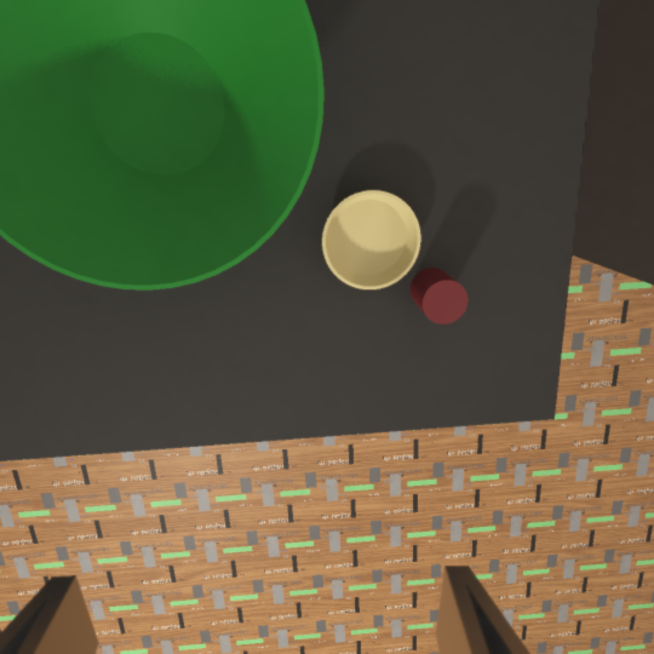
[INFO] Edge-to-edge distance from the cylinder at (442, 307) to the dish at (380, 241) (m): 0.012m
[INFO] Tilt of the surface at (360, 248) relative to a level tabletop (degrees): 0 deg
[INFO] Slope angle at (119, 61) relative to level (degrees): 0 deg
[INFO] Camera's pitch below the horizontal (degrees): 71 deg
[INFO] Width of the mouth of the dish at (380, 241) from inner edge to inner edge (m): 0.062m
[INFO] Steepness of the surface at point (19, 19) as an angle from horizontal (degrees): 51 deg
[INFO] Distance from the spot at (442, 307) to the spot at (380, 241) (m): 0.064m
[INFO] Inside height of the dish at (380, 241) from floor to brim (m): 0.015m
